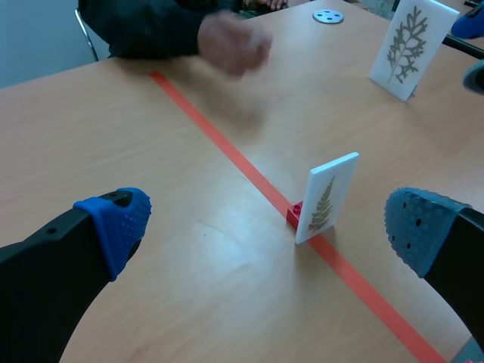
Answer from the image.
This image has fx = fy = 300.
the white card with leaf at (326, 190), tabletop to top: 10.1 cm
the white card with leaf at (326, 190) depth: 28.6 cm
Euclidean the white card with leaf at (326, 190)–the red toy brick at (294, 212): 6.0 cm
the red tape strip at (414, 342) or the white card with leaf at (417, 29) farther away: the white card with leaf
